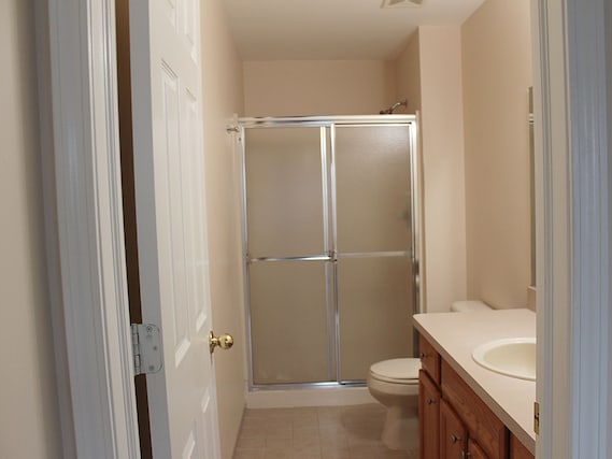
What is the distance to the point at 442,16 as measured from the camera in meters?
2.98

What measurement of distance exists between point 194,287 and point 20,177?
25.4 inches

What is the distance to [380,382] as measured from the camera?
270cm

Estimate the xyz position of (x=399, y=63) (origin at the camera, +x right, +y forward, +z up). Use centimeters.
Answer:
(72, 380, 127)

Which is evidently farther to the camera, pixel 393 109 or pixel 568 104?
pixel 393 109

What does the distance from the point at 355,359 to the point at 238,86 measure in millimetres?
2120

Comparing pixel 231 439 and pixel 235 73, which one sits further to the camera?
pixel 235 73

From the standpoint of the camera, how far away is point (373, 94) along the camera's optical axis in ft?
13.4

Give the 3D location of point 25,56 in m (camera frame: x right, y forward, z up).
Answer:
(-0.39, 0.69, 0.24)

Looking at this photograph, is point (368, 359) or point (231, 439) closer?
point (231, 439)

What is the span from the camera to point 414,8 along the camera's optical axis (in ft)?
9.32

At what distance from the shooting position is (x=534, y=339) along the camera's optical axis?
181cm

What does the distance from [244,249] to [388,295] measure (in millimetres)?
1044

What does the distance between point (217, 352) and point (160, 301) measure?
140 cm

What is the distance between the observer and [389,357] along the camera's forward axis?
348 centimetres

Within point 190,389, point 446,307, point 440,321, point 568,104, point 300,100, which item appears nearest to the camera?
point 568,104

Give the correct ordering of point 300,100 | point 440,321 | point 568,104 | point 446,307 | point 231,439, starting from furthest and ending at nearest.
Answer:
point 300,100
point 446,307
point 231,439
point 440,321
point 568,104

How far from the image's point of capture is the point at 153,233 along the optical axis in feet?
3.00

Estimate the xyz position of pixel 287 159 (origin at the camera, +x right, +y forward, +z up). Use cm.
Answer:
(-12, 337, 47)

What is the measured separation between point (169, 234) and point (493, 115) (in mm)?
2203

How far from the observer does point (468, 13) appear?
9.61 ft

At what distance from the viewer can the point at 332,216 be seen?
11.1 feet

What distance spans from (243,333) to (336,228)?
3.16 feet
